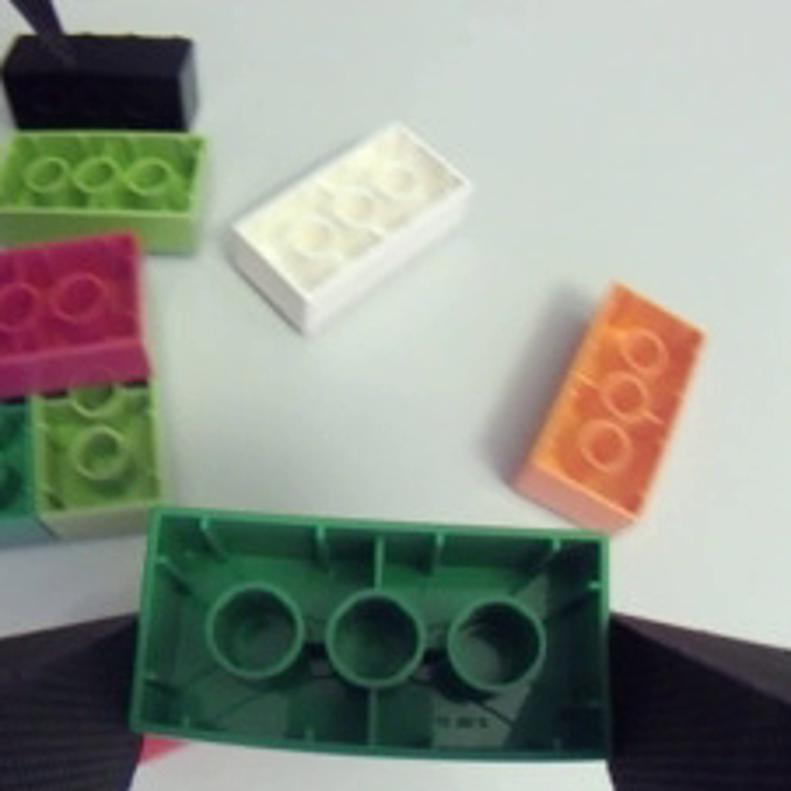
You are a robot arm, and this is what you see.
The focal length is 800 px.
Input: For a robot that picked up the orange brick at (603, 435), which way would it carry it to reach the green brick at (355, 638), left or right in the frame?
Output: left
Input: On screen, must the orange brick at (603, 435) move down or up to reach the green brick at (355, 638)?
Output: down
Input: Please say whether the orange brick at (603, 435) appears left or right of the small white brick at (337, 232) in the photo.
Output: right
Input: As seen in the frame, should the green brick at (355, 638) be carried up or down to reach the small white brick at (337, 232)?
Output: up
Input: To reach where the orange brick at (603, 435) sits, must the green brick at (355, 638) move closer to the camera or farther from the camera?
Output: farther
